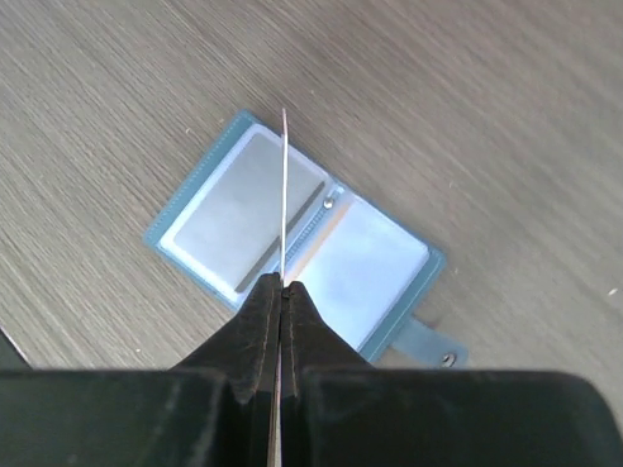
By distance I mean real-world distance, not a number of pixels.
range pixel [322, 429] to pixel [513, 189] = 0.31 m
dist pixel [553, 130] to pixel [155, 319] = 0.27 m
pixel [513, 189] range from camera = 0.31 m
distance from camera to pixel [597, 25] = 0.32 m
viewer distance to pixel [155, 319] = 0.30 m
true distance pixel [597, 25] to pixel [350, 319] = 0.25 m
